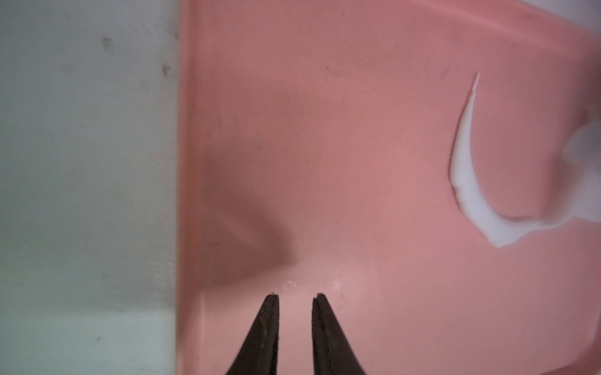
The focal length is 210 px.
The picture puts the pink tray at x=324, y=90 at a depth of 108 mm.
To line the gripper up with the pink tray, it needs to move 13 mm right.
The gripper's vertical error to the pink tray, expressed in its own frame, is 80 mm up.
